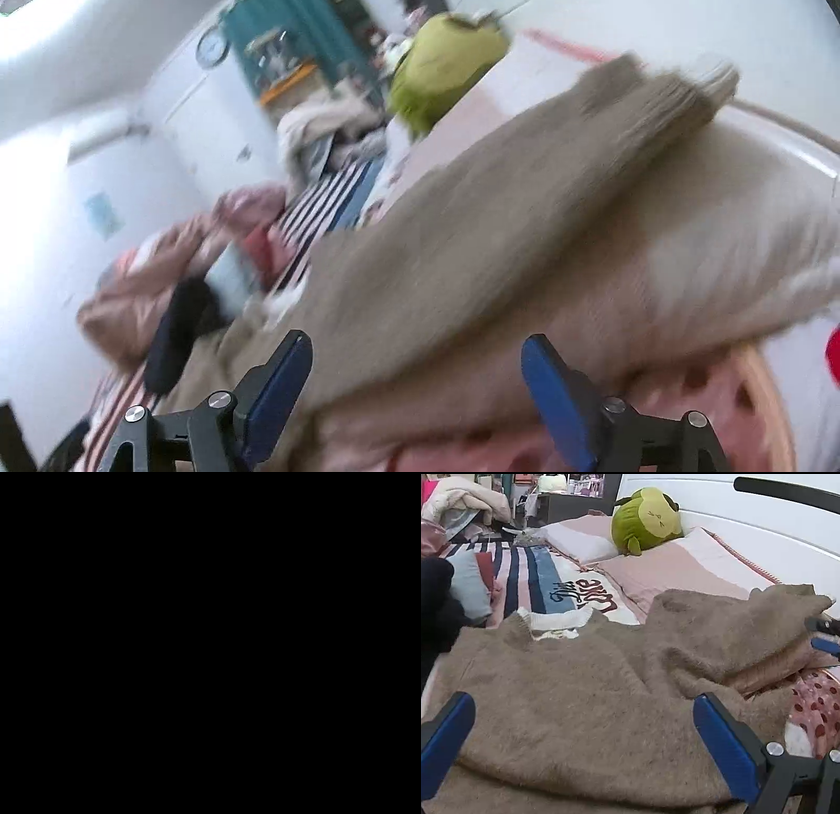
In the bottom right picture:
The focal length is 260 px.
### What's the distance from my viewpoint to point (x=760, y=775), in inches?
The camera is 2.7in from point (x=760, y=775).

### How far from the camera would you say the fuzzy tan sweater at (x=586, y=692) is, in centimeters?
I'd say 30.9cm.

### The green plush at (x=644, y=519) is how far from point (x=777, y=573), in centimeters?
Around 45.5cm.

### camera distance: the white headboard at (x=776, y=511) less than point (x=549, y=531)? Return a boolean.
true

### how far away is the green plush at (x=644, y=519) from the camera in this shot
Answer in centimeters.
77.4cm.

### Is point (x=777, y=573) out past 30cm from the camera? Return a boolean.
true

